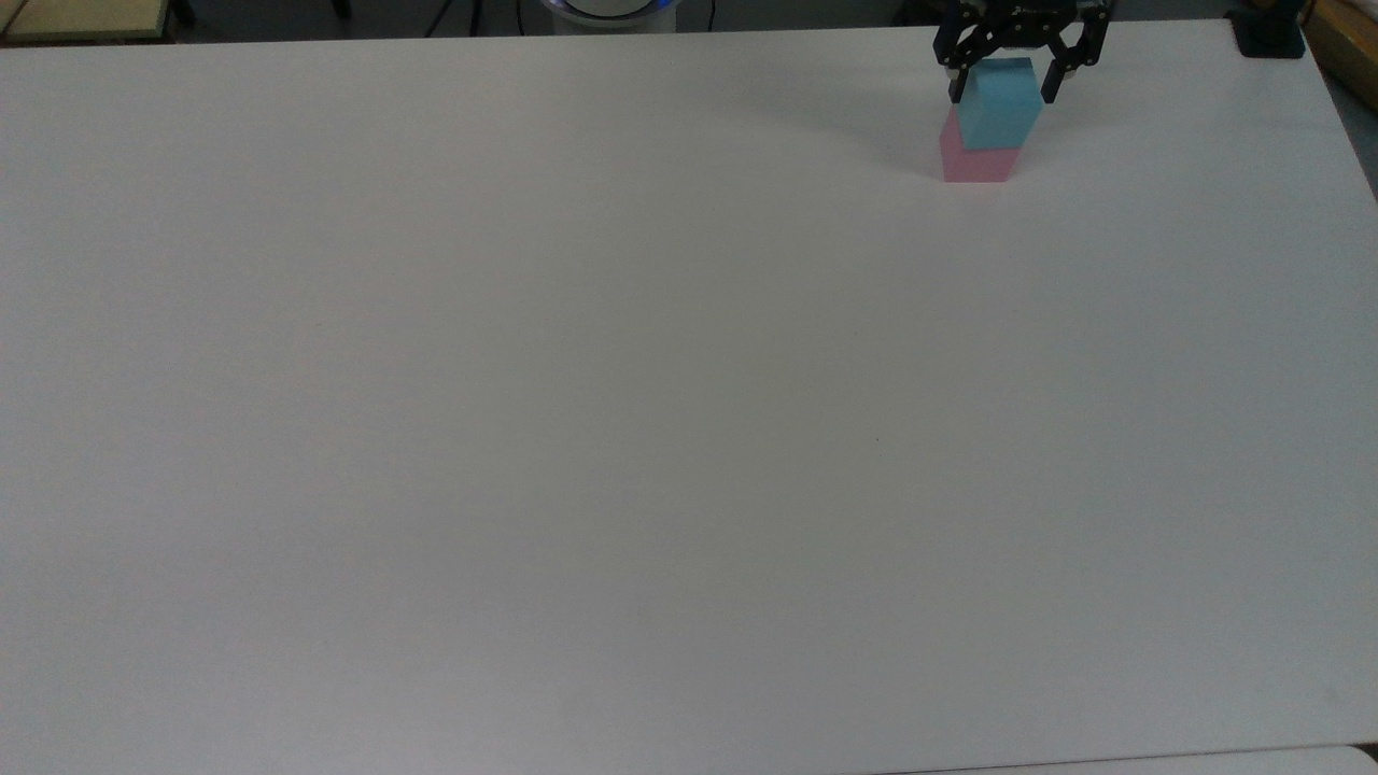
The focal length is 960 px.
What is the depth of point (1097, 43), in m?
0.893
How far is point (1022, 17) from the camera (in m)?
0.870
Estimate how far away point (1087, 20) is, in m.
0.879
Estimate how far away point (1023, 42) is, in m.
0.890
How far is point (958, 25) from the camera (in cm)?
87.2
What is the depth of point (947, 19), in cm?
88.9
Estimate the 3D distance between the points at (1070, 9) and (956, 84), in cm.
11.7
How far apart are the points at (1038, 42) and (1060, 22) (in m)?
0.025
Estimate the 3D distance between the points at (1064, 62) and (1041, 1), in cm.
9.6
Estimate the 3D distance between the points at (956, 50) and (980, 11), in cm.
3.8
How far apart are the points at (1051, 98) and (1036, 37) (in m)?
0.076
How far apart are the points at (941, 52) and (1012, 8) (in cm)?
7.1
